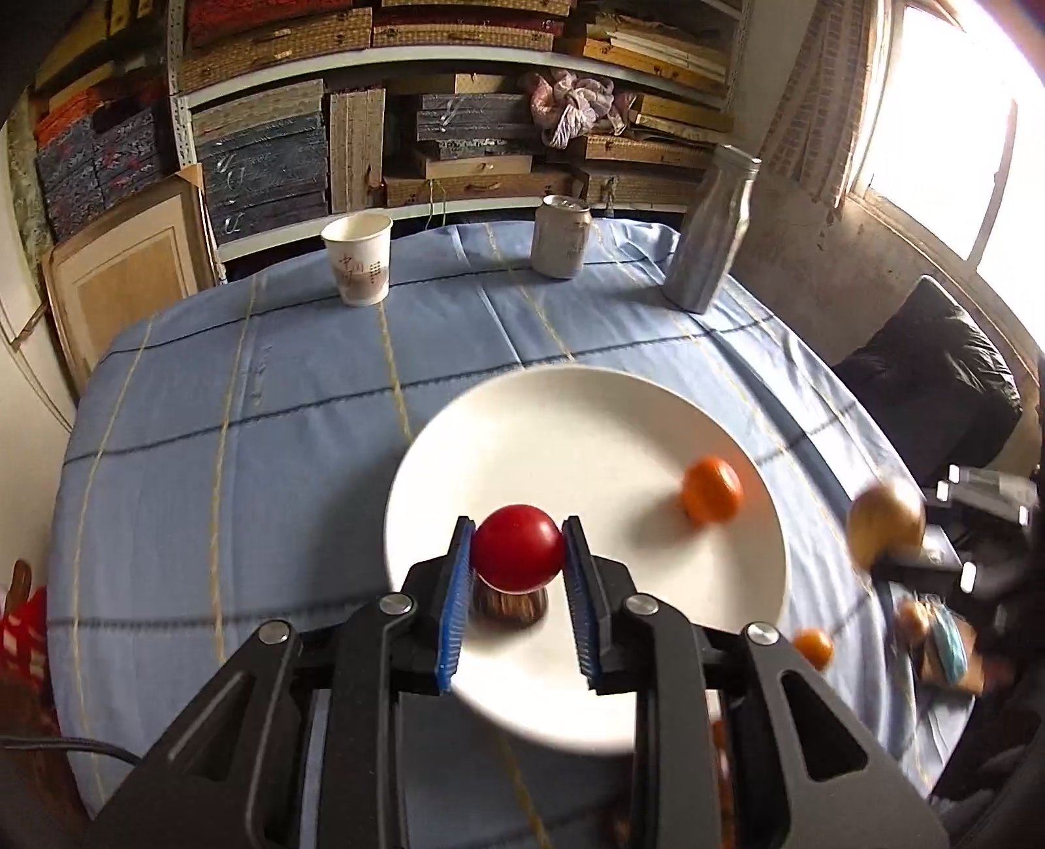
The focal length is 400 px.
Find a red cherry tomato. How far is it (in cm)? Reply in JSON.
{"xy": [516, 549], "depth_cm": 11.1}
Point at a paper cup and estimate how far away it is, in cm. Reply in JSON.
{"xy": [357, 240], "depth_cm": 32.3}
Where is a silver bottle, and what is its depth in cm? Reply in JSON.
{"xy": [716, 219], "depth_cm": 36.3}
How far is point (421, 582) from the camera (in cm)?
9.4
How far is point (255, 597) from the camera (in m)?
0.198
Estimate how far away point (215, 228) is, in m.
0.843
